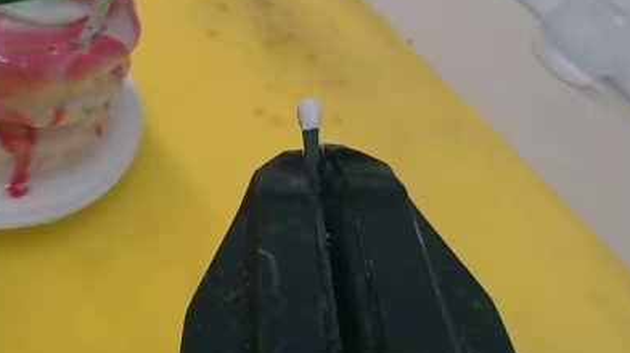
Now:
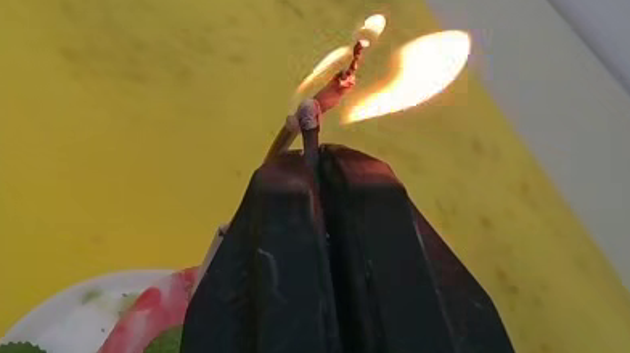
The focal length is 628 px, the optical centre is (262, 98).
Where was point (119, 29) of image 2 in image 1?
out of view
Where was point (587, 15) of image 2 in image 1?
out of view
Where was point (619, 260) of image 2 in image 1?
out of view
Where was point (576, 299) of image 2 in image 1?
[325, 12]
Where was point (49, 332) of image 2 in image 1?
out of view
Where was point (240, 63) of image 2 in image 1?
out of view
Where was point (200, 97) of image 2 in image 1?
out of view
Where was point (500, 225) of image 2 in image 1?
out of view
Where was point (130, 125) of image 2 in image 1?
out of view
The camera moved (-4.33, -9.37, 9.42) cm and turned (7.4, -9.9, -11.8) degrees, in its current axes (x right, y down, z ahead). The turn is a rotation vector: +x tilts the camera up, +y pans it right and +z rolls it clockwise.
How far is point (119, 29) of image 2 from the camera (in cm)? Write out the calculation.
In image 1: out of view, so can't triangulate
Depth by eye ≈ 29.5 cm
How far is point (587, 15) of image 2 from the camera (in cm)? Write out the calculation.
In image 1: out of view, so can't triangulate
Depth by eye ≈ 64.3 cm
